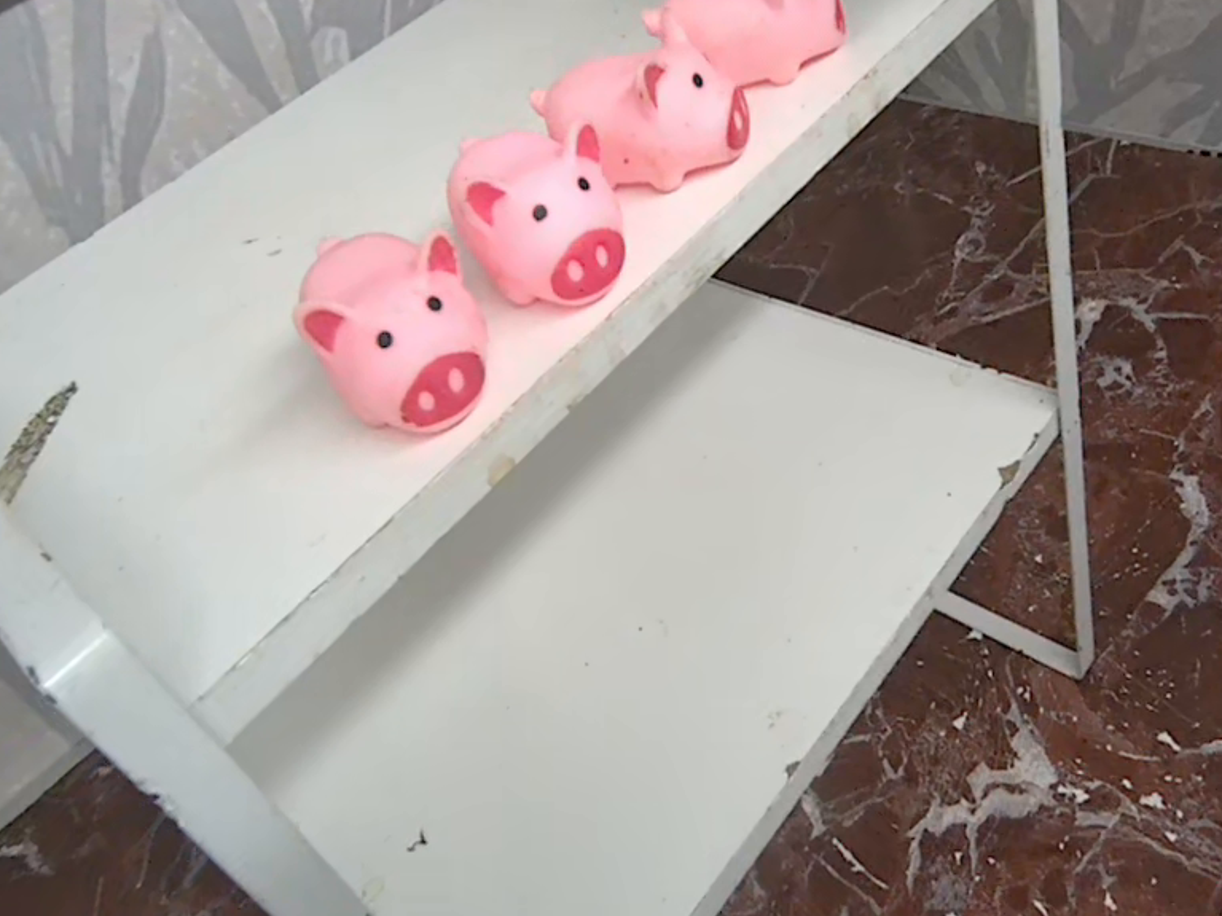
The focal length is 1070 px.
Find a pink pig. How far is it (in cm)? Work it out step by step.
Location: (392, 317)
Endpoints: (389, 236), (393, 425)
Size in pixels = √((393 - 389)² + (425 - 236)²) = 189 px
Actual size ≈ 3.7 cm
Distance from the camera = focal length · actual size / size in pixels = 1070 · 3.7 / 189 = 20.9 cm
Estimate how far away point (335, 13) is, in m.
0.68
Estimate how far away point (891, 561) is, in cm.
37.6
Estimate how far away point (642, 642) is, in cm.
38.1
